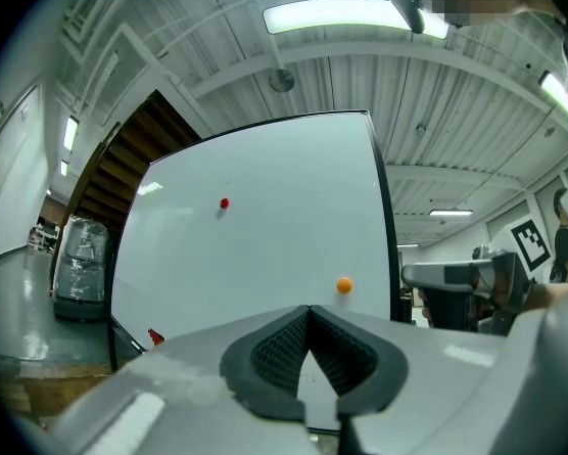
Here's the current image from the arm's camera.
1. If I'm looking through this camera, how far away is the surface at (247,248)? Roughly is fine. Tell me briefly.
0.38 meters, roughly.
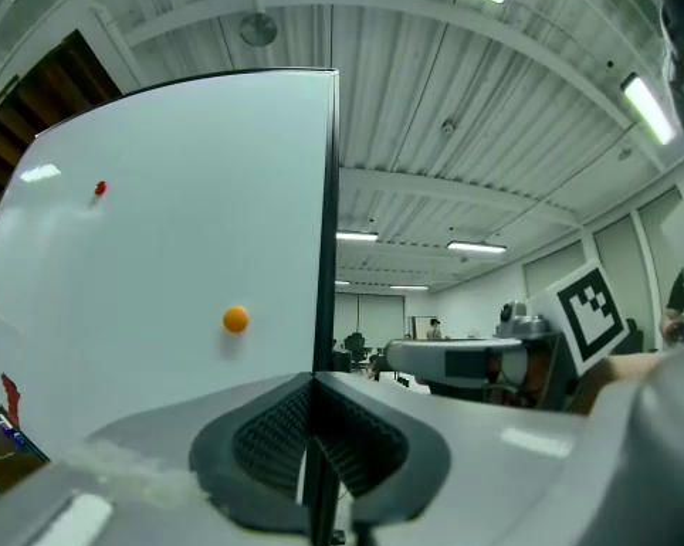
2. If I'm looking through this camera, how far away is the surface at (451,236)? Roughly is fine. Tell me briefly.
3.57 meters, roughly.
